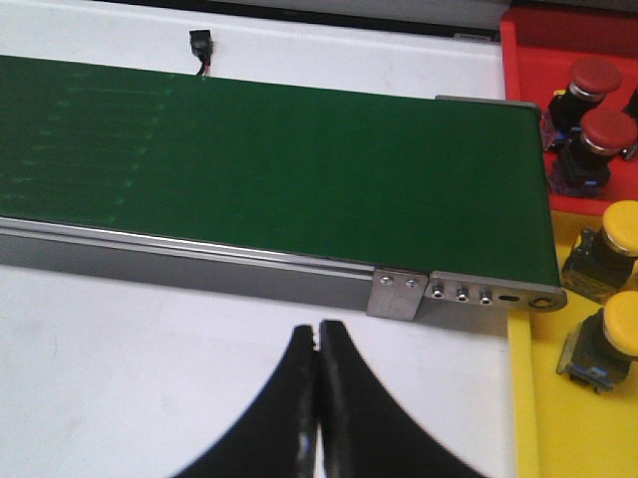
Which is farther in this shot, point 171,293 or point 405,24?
point 405,24

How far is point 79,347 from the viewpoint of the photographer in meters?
0.344

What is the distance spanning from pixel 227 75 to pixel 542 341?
0.369 m

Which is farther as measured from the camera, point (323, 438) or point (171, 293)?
point (171, 293)

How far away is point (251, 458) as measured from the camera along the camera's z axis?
6.4 centimetres

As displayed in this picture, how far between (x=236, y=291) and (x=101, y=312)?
99mm

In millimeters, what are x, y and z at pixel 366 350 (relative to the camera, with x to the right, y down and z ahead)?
(35, 85, 340)

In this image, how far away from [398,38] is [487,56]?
0.094 meters

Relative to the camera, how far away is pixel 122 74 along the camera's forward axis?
388 millimetres

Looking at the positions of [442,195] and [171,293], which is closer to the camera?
[442,195]

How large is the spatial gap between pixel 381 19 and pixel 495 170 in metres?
0.274

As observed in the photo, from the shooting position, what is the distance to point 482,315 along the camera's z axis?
13.92 inches

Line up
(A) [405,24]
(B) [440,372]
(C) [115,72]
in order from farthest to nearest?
(A) [405,24], (C) [115,72], (B) [440,372]

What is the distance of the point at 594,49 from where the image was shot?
501 millimetres

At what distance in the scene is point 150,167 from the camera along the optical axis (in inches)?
13.31

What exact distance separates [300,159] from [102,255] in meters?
0.150

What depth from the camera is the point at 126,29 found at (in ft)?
1.738

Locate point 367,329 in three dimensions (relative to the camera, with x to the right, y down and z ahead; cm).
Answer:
(3.6, 7.2, 34.8)

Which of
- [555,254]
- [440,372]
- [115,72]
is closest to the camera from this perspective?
[555,254]

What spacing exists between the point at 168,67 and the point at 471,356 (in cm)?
39.1

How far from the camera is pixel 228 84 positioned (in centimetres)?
38.2

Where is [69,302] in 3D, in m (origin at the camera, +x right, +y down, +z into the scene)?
(-0.180, 0.055, 0.362)

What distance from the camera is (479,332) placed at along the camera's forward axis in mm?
347
